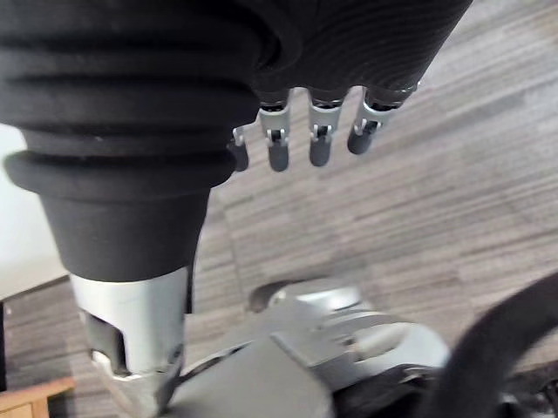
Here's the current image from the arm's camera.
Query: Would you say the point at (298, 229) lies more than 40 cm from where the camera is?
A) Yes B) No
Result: A
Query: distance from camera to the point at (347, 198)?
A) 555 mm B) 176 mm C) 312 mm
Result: A
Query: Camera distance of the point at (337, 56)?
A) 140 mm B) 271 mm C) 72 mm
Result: C
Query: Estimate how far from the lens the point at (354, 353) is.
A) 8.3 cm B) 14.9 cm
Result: B
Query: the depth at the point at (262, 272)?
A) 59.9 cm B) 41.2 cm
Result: A
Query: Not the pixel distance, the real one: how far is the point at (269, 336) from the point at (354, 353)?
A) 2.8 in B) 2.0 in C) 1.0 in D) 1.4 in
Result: B
